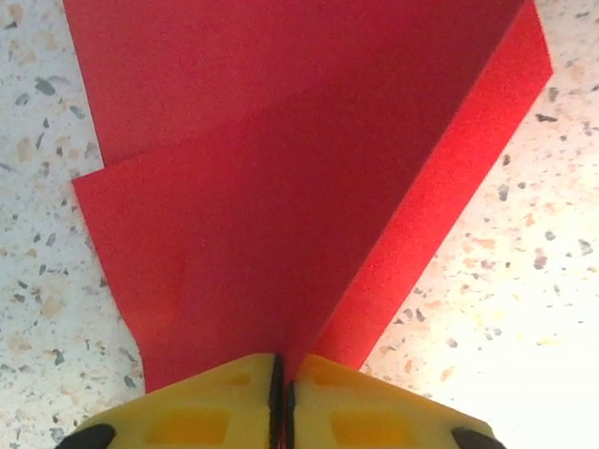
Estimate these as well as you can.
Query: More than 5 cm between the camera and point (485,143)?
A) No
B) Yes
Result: B) Yes
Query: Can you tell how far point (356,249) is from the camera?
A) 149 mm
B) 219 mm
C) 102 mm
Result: C) 102 mm
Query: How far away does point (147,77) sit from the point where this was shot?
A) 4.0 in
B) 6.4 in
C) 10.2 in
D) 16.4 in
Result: A) 4.0 in
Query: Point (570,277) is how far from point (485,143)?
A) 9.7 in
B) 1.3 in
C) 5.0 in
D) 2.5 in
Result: B) 1.3 in
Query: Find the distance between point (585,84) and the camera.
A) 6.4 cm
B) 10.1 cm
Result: B) 10.1 cm
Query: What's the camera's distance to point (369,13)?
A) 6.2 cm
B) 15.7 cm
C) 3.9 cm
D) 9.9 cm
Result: D) 9.9 cm
